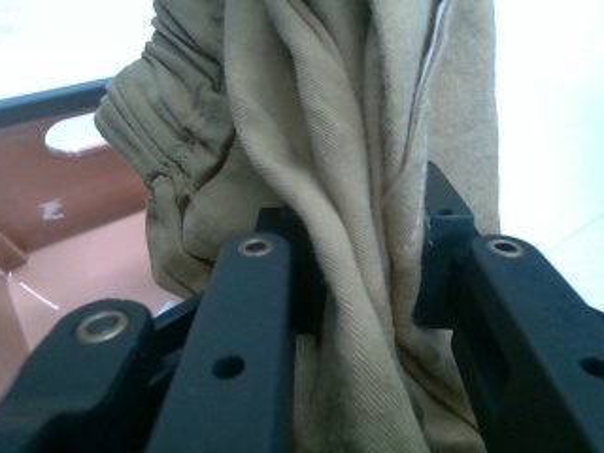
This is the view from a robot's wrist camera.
depth at the cloth located at (355,189): 8 centimetres.
which nearer point (27,331) or point (257,240): Point (257,240).
point (312,280) camera range: 9 centimetres.
camera range to point (0,304): 20 centimetres.
camera-to-point (569,263) distance: 30 centimetres.
